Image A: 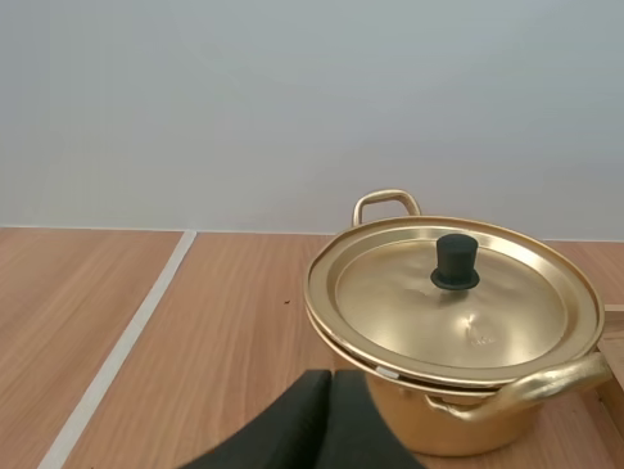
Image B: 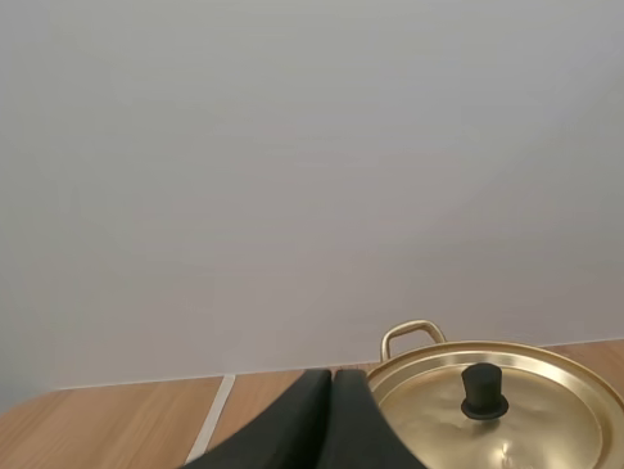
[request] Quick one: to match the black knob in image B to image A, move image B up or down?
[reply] Up.
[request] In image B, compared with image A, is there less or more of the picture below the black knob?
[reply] Less.
